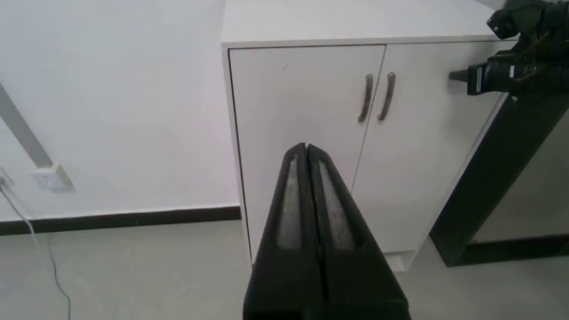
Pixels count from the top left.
Question: Depth to the spot at pixel (x=142, y=236), please. Report lengths in metres.
Answer: It's about 1.084 metres away.

Question: Depth to the spot at pixel (x=564, y=176), please. Report lengths in metres.
Answer: It's about 0.787 metres away.

Question: Depth to the spot at pixel (x=264, y=161), please. Report lengths in metres.
Answer: It's about 0.602 metres away.

